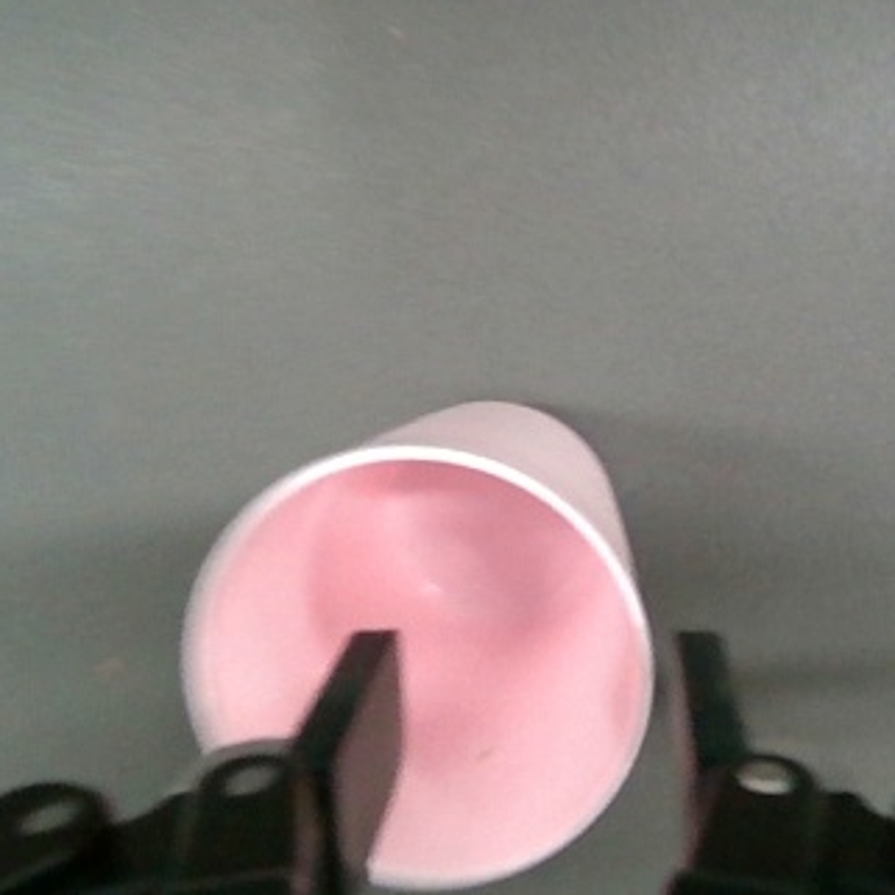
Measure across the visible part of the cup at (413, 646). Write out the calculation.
True span ≈ 7.2 cm
Endpoints: (246, 514), (608, 801)
Apparent span = √((608 − 246)² + (801 − 514)²) = 462 px
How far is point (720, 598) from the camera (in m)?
0.26
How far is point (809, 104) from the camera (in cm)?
25.1
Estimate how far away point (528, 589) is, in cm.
23.1
